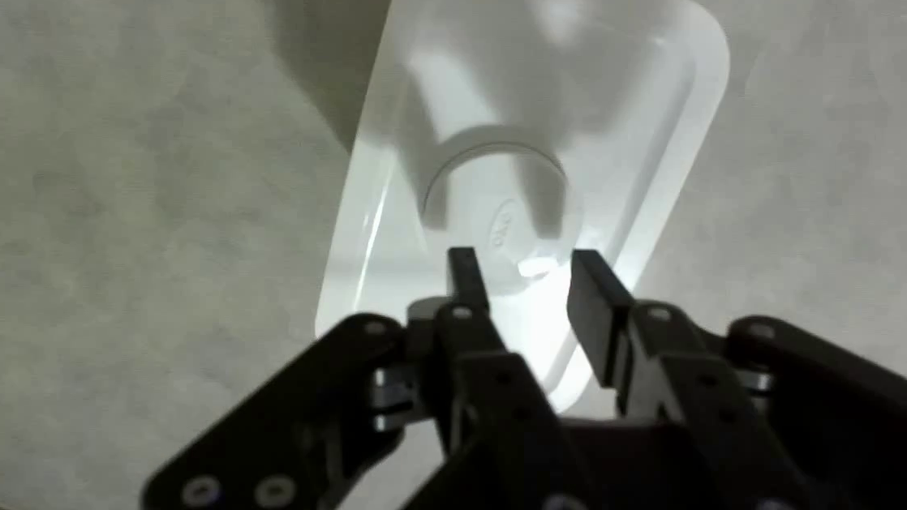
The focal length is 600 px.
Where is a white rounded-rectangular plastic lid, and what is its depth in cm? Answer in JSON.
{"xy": [548, 83], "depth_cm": 19.0}
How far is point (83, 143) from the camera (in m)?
0.377
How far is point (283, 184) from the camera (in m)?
0.378
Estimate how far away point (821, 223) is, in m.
0.365
